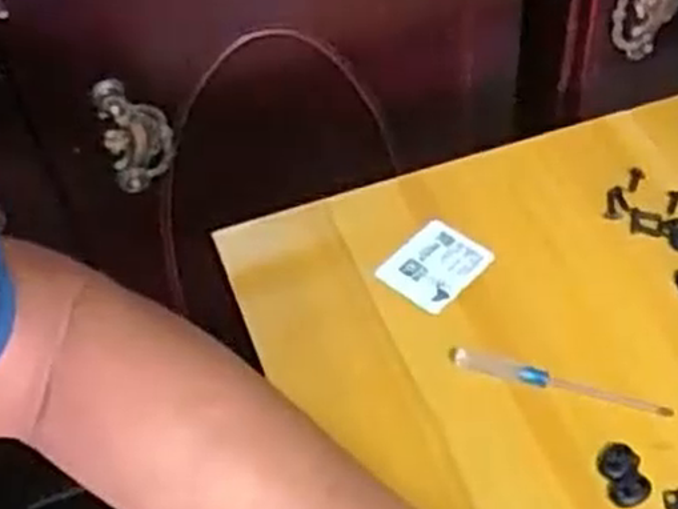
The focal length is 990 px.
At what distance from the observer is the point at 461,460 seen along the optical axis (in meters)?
0.53

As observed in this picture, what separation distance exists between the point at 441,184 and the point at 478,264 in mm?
71

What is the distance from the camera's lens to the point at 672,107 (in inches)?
26.48

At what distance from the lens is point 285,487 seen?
38.5 centimetres

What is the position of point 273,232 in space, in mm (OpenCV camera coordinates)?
(-48, -16, 752)

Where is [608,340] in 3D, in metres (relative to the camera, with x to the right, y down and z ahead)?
(0.155, 0.049, 0.554)

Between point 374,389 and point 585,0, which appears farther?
point 374,389

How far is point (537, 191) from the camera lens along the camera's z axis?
63.1 cm

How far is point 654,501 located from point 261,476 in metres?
0.22

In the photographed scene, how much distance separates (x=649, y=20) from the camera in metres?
0.66

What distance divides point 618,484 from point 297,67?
33.0cm

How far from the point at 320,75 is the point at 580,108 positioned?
0.634ft

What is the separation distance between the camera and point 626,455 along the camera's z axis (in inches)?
19.75

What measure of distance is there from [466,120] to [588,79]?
0.306 ft

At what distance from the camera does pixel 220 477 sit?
386mm

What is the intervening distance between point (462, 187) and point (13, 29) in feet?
0.92

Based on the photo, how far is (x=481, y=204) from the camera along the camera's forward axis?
0.63 m

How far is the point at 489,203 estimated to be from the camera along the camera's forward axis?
2.069ft

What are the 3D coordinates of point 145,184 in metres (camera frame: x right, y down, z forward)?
(-0.126, -0.046, 0.672)
